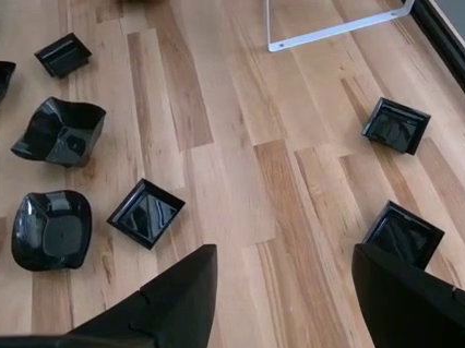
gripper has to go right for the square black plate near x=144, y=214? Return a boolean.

False

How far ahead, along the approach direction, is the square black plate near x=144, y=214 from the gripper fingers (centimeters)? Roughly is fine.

25

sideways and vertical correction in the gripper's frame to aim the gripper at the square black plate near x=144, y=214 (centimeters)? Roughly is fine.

13 left and 10 down

